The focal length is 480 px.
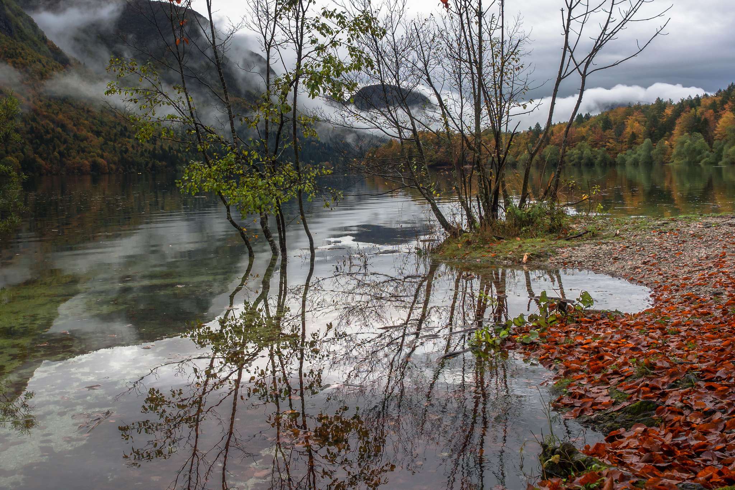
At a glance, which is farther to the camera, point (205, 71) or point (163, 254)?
point (163, 254)

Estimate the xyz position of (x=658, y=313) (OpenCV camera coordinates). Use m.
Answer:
(4.01, 0.95, 6.62)

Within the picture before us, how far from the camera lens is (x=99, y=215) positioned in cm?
2978

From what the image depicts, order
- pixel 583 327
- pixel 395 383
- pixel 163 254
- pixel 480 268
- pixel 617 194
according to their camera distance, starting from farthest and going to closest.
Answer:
1. pixel 617 194
2. pixel 163 254
3. pixel 480 268
4. pixel 583 327
5. pixel 395 383

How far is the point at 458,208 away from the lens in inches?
734

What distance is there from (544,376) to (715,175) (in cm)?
6005

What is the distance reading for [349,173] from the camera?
12766mm

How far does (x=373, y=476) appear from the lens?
12.2ft

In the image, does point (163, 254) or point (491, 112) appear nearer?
point (491, 112)

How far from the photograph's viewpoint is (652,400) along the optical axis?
3.93 metres

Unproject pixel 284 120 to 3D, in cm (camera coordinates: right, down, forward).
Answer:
(-215, -321, 1238)

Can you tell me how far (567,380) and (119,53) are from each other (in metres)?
15.1

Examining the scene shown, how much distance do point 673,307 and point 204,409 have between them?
637cm

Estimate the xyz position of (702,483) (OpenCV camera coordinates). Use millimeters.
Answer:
(1862, 1327, 2666)

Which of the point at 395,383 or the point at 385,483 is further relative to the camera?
the point at 395,383

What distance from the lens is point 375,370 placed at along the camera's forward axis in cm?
584

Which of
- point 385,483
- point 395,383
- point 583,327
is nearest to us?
point 385,483

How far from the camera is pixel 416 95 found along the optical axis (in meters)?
13.7

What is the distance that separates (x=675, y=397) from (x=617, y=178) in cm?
6333

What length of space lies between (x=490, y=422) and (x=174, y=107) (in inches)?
446

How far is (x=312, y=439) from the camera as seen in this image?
4281mm

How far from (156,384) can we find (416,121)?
34.0 feet

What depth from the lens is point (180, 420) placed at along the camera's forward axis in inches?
187
